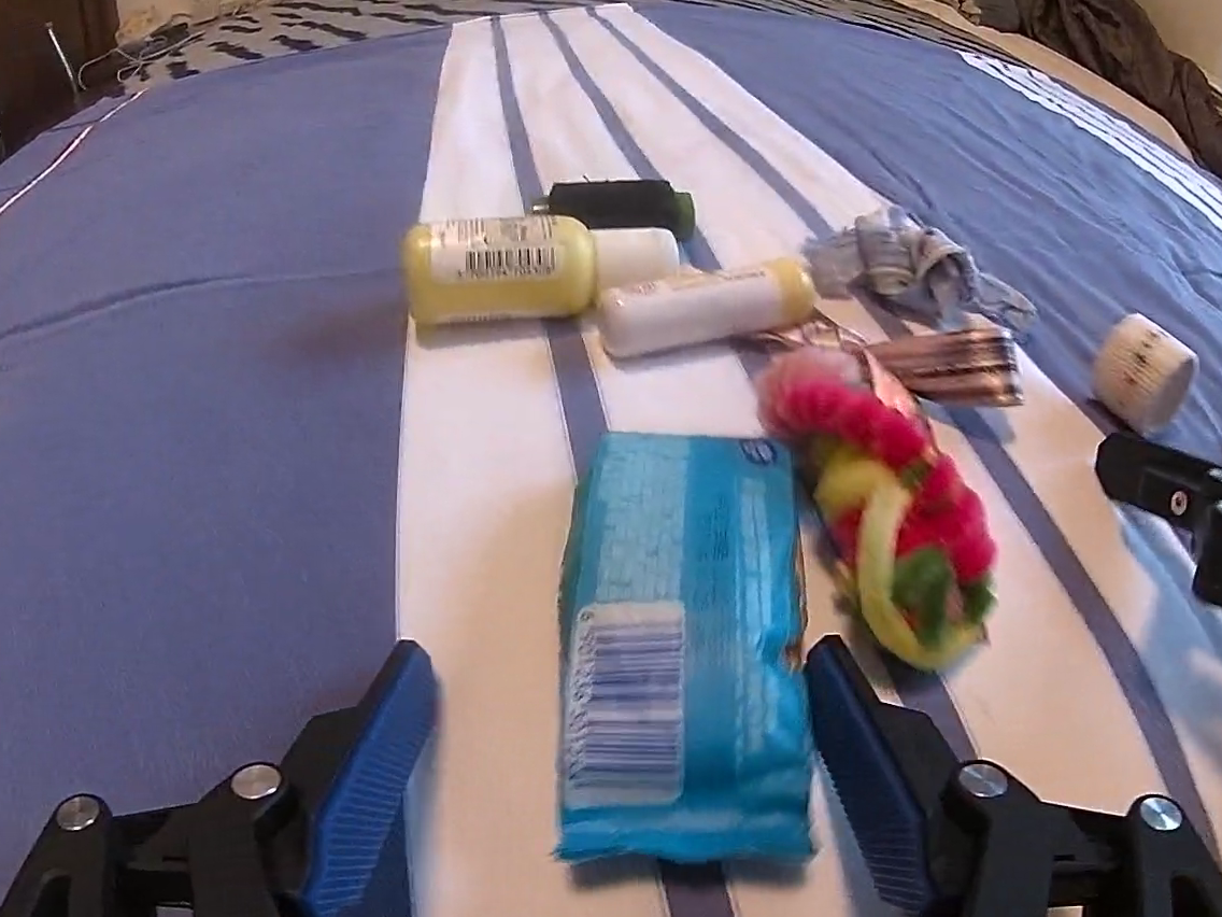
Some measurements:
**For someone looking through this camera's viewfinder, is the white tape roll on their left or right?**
right

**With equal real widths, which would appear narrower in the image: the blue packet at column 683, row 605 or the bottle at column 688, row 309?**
the bottle

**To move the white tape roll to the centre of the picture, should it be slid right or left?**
left

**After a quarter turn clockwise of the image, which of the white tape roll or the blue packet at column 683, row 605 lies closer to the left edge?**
the blue packet

